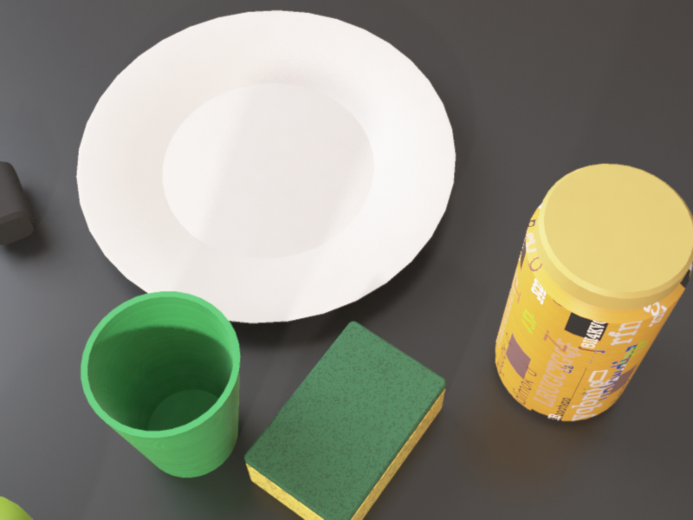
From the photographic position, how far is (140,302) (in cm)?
48.0

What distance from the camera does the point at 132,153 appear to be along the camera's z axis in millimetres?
623

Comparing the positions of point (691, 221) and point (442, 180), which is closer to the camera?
point (691, 221)

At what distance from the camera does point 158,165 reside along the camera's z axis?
0.626 meters

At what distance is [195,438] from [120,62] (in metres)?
0.309

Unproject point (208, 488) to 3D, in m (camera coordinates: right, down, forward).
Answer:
(-0.073, 0.120, 0.531)

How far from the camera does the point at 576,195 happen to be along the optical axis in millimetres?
444

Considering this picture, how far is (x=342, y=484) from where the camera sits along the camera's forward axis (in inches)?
19.46

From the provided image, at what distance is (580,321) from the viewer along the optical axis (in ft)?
1.448

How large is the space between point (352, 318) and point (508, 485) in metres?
0.128

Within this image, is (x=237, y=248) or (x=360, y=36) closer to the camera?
(x=237, y=248)

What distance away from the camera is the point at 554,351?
0.475 meters

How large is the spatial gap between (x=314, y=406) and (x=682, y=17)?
38.3cm

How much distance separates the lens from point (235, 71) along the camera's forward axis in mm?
658

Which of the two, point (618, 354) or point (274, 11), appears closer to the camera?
point (618, 354)

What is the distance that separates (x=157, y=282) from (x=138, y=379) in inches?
2.82

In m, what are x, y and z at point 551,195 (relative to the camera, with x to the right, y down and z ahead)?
(0.090, -0.028, 0.444)
